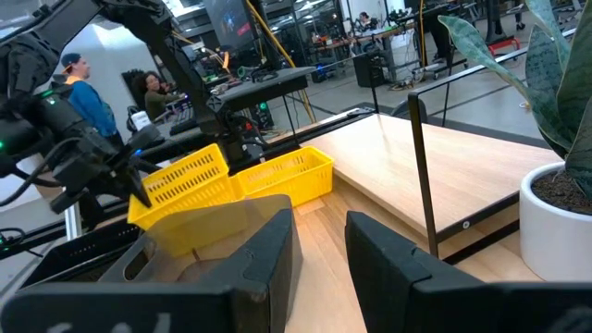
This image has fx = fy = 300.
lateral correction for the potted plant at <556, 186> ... right
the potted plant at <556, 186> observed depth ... 9 inches
